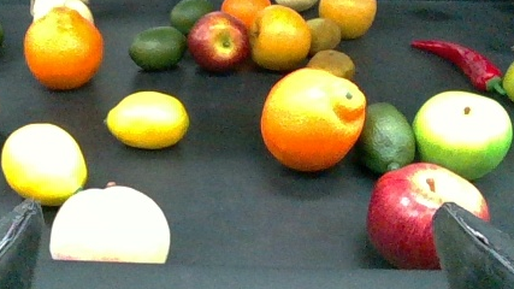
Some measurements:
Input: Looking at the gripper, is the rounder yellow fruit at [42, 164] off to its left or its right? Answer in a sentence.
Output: With the gripper as reference, the rounder yellow fruit at [42, 164] sits to the left.
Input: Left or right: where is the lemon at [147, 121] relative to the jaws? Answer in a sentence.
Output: Compared with the jaws, the lemon at [147, 121] is off to the left.
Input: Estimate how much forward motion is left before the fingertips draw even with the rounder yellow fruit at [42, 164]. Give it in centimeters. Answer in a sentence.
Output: In the gripper's forward direction, the gap from the tips to the rounder yellow fruit at [42, 164] measures 26.1 cm.
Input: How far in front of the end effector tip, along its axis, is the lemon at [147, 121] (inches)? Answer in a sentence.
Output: For the fingertips to be even with the lemon at [147, 121], the arm must advance 13.4 in.
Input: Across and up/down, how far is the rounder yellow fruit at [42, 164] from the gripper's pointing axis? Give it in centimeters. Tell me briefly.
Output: Move the gripper 14.2 cm left and 17.8 cm down.
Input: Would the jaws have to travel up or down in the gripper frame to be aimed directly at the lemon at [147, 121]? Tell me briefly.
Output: You'd move down.
